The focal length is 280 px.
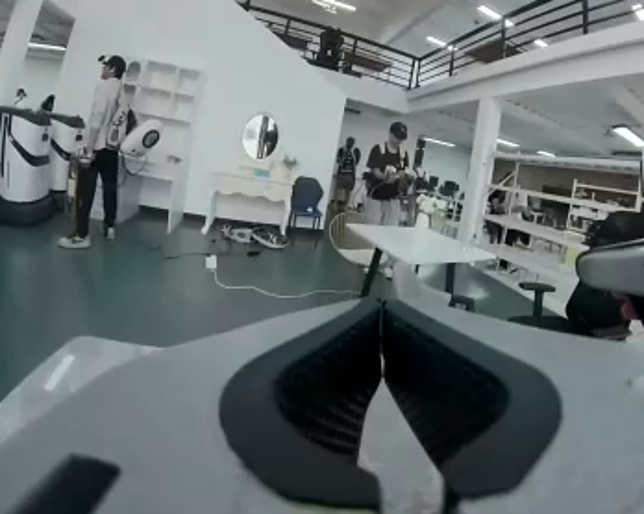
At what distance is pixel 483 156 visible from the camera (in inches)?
122.73

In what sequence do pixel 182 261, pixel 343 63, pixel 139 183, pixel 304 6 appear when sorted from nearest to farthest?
1. pixel 182 261
2. pixel 139 183
3. pixel 343 63
4. pixel 304 6

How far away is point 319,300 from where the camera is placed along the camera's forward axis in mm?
2407

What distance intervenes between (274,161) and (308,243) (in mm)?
1141

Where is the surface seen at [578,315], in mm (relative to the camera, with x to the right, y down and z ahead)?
(1420, 457, 1266)

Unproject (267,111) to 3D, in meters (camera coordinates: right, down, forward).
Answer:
(-0.764, -1.798, 3.253)

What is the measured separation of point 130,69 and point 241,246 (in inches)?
99.08

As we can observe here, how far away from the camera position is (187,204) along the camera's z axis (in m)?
3.467

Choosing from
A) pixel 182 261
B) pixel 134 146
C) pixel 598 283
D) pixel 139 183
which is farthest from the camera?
pixel 139 183

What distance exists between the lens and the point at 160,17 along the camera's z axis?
244.7 cm

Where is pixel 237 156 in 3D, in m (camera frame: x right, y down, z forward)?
(-1.104, -1.216, 3.381)

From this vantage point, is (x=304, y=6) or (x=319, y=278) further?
(x=304, y=6)

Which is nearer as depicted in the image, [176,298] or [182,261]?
[176,298]

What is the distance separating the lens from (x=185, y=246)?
9.479 feet

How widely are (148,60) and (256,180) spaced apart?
2.005 m

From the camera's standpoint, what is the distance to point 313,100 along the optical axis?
3345 millimetres

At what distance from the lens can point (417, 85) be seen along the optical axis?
191.86 inches

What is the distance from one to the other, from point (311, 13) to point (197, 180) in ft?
22.593

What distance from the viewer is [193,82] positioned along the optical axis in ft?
9.358

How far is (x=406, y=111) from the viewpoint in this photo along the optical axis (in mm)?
5071

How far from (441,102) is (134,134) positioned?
4.415 m

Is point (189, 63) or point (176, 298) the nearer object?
point (176, 298)

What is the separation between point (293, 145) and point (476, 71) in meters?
2.838
